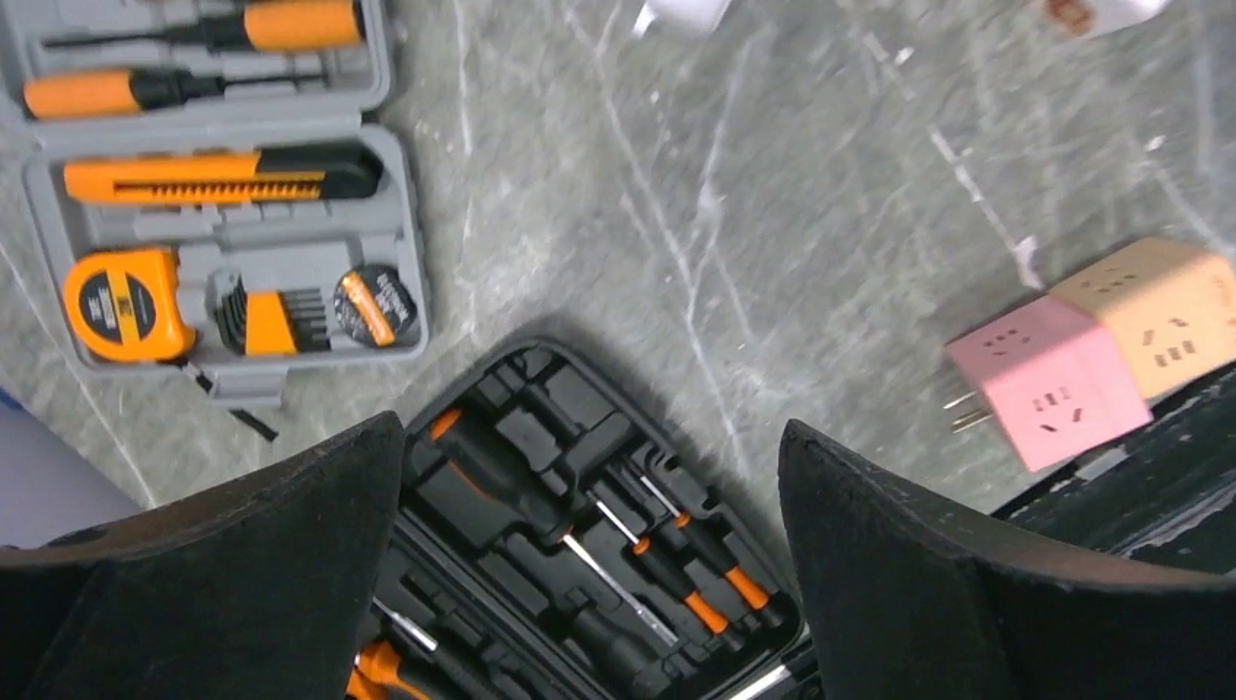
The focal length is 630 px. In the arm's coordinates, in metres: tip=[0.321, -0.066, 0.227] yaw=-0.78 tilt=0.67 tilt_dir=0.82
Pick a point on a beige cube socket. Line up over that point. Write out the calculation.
Beige cube socket: pixel (1156, 292)
Where the gripper would land: (616, 303)
Gap right in the picture ≈ 0.255 m
Gap up in the picture ≈ 0.017 m
Picture right, in the arm's axes = (cos(yaw), sin(yaw)) = (cos(-0.78), sin(-0.78)) = (0.711, -0.703)
Picture up, in the arm's axes = (-sin(yaw), cos(yaw)) = (0.703, 0.711)
Move = gap right * picture right + gap up * picture up = 0.255 * (0.711, -0.703) + 0.017 * (0.703, 0.711) = (0.193, -0.167) m
New position = tip + move = (0.321, -0.066) + (0.193, -0.167) = (0.514, -0.233) m
Length of the move = sqrt(0.193^2 + (-0.167)^2) = 0.255 m
Lined up already (within 0.02 m)? 0.255 >= 0.02, so no
